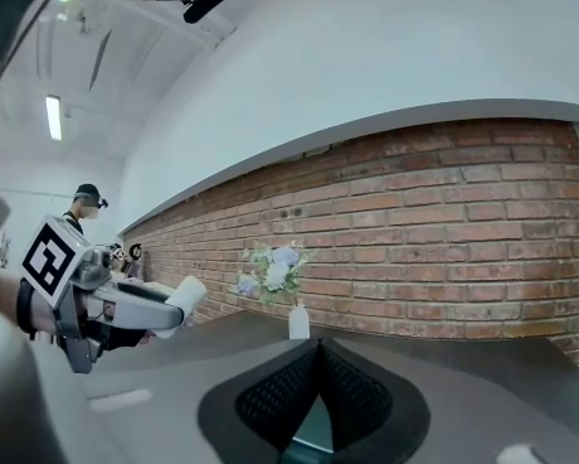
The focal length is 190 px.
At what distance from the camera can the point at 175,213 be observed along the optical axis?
1.516 metres

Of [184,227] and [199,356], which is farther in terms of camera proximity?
[184,227]

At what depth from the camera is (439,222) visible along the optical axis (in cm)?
44.1

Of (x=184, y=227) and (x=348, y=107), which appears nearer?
(x=348, y=107)

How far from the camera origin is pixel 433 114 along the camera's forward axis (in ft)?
1.280

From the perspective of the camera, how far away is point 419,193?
48.2cm

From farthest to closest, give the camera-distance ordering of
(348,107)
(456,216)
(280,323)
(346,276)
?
(280,323), (346,276), (348,107), (456,216)

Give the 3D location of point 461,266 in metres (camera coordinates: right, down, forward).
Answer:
(0.474, 0.091, 0.393)

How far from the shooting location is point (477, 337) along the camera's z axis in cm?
33.2

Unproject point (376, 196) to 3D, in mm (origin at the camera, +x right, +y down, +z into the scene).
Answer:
(277, -119, 564)

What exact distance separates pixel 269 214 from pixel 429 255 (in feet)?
2.094

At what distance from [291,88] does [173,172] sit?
1006 mm

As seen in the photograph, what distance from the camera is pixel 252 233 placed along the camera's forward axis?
0.902m

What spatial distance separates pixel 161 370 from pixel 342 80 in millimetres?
969

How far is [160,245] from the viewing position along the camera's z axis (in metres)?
1.743

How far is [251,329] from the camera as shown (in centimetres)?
64.9

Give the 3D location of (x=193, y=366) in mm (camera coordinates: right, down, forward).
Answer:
(-259, 333, 406)

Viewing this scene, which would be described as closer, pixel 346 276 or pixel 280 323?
pixel 346 276

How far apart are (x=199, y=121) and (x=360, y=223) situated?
111.6 cm

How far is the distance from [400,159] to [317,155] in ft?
1.026

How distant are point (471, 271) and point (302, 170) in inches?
26.89

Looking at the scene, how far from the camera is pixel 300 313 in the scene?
0.520 metres

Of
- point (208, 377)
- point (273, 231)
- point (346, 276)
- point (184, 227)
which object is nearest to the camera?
point (208, 377)
